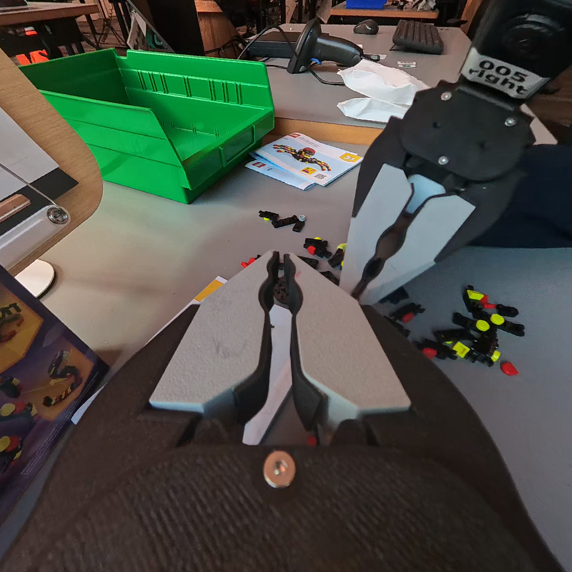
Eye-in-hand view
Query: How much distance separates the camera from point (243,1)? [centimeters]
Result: 291
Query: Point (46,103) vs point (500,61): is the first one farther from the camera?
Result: Yes
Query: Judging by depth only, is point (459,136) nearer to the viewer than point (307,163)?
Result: Yes
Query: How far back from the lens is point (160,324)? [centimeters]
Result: 21
